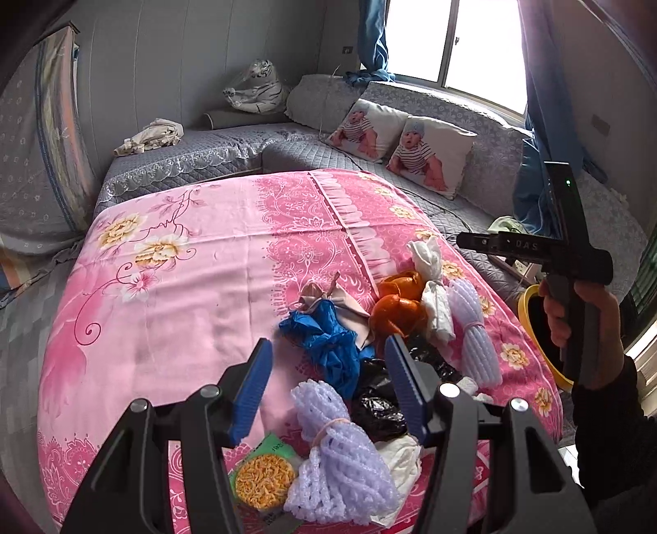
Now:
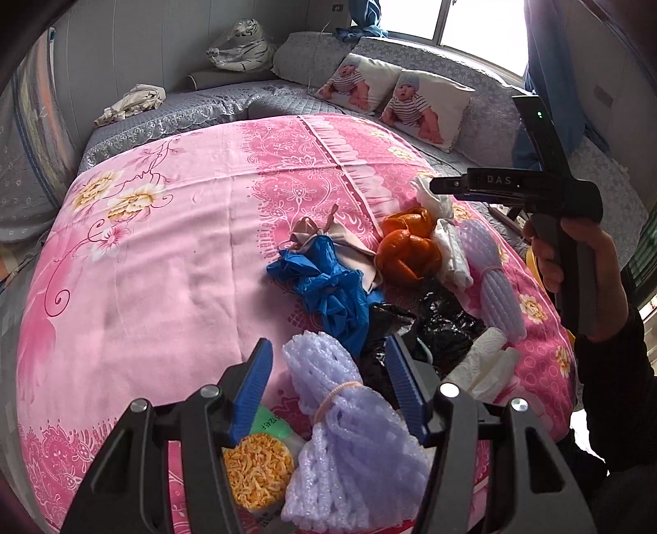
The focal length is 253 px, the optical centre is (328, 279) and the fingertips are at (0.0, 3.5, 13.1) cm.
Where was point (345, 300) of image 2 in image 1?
[341, 356]
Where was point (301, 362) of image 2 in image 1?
[304, 402]
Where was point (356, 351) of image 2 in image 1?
[349, 395]
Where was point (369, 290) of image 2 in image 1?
[361, 347]
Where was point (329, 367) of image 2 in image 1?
[325, 407]
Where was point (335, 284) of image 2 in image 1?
[334, 342]
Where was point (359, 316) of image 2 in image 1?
[352, 369]
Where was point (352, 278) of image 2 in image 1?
[347, 338]
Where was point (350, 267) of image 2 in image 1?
[348, 327]
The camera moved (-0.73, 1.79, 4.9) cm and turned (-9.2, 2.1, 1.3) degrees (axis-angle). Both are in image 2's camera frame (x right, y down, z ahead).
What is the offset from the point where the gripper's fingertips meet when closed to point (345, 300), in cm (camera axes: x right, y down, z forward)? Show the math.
Same point in image 1: (341, 356)
Lens distortion: too large to triangulate
Depth ≈ 18.6 cm
Right of the camera = (x - centre x) * depth / focal length = (345 - 328) * 18.6 / 253 = 1.2 cm
Down from the camera = (y - centre y) * depth / focal length = (300 - 279) * 18.6 / 253 = 1.5 cm
From the fingertips = (right, down, depth) - fingertips = (1.2, 1.5, 18.6) - (0.0, 3.5, 13.1) = (1.2, -2.0, 5.5) cm
Is that point where the fingertips would close? no
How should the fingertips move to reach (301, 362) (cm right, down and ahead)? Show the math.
Same point in image 1: (304, 402)
Lens distortion: small
With the camera's turn undone = (304, 402) rotated by (9.2, -2.1, -1.3) degrees = (299, 356)
Parallax in y = 356 - 362 = -6 px, too small to triangulate
Depth ≈ 13.7 cm
Right of the camera ≈ -1.6 cm
Down from the camera ≈ 4.7 cm
From the fingertips = (right, down, depth) - fingertips = (-1.6, 4.7, 13.7) - (0.0, 3.5, 13.1) = (-1.6, 1.2, 0.6) cm
Is that point where the fingertips would close? maybe
